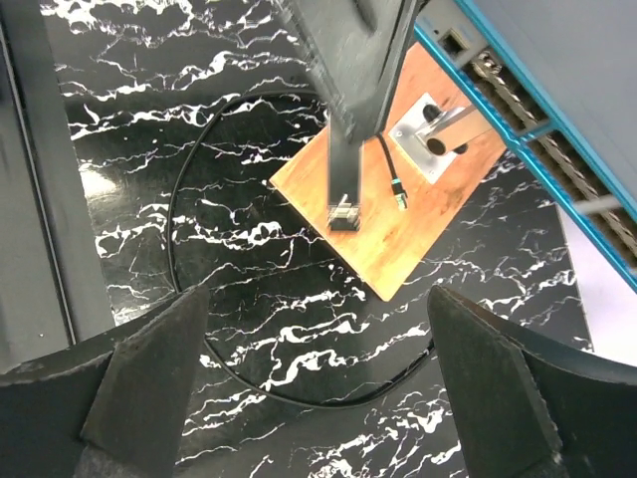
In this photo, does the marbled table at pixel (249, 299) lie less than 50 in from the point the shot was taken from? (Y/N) Y.
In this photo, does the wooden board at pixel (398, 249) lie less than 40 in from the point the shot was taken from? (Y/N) Y.
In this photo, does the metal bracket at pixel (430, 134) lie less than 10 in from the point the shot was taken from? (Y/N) N.
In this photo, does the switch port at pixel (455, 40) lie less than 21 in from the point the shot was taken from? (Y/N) Y.
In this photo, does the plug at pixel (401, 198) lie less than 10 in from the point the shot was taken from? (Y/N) N.
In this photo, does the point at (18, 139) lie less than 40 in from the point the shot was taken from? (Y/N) Y.
